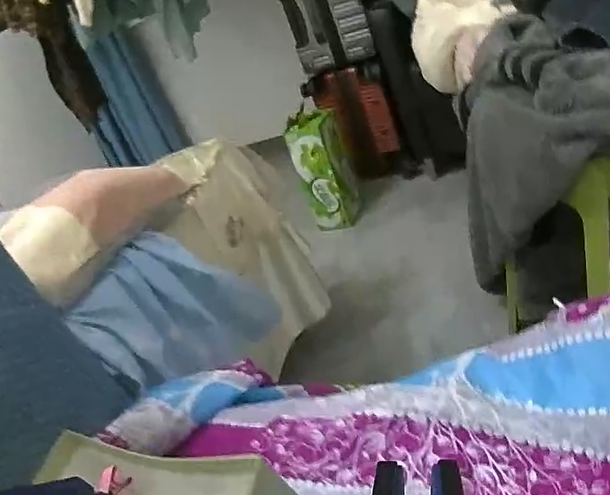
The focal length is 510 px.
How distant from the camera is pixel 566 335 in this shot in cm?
38.8

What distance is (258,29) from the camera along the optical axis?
7.222 feet

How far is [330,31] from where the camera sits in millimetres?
1557

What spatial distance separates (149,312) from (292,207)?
4.083ft

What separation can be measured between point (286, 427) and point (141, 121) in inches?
94.90

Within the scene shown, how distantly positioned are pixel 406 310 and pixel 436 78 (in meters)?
0.600

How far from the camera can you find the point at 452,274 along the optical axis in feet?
4.067

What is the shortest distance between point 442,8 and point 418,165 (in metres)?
0.674

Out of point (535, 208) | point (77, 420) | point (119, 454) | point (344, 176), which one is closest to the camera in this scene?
point (119, 454)

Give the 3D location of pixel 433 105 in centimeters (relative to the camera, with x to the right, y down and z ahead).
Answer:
(38.0, -45.7, 151.8)

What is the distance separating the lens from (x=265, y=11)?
84.15 inches

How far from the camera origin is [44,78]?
2.293 m

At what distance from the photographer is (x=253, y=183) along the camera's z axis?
3.146ft

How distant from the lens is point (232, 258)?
87.9 centimetres

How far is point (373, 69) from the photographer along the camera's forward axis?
5.223 feet

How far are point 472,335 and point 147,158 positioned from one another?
212.0cm

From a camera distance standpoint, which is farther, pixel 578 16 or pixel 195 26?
pixel 195 26

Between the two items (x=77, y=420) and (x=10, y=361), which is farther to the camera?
(x=77, y=420)

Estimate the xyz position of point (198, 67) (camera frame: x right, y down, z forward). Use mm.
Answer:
(-562, -915, 2418)

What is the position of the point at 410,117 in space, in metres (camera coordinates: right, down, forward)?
(0.325, -0.429, 1.586)

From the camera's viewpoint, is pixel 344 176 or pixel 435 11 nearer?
pixel 435 11

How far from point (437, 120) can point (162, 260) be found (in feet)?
3.715

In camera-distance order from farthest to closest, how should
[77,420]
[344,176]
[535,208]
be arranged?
[344,176] → [535,208] → [77,420]
